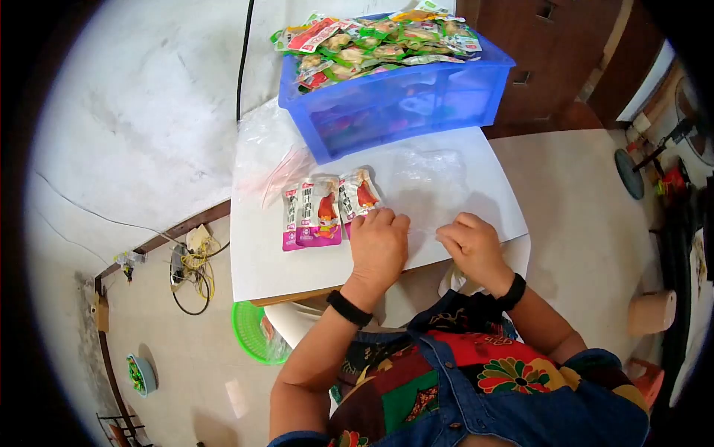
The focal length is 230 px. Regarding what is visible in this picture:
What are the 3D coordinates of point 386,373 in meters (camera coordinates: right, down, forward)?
(0.015, 0.183, 0.249)

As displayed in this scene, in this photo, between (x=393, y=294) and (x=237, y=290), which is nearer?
(x=237, y=290)

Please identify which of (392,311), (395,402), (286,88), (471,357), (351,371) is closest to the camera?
(395,402)

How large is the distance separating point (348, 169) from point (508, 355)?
1.384 ft

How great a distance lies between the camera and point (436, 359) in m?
0.24

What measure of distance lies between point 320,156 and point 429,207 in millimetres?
230

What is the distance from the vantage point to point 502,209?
39.1 centimetres

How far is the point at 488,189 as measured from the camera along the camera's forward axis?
403mm

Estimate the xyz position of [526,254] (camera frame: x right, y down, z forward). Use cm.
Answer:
(34.3, 5.7, 43.1)

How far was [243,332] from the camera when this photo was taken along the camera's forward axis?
797 millimetres

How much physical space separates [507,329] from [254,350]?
93.5 cm

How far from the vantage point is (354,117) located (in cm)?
38.1

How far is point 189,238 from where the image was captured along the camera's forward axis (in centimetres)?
102.2

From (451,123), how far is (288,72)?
1.146 ft

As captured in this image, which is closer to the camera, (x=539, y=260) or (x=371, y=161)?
(x=371, y=161)

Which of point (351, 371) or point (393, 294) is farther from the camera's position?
point (393, 294)

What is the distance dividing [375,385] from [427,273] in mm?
675

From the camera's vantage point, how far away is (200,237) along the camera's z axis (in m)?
1.01

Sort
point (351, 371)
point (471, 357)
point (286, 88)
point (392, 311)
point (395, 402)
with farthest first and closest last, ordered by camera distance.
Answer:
point (392, 311), point (351, 371), point (286, 88), point (471, 357), point (395, 402)

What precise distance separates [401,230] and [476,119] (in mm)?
345

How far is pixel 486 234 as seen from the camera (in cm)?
29.3

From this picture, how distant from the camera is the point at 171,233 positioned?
3.360ft

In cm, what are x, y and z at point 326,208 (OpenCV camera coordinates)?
(-8.7, -3.7, 41.5)
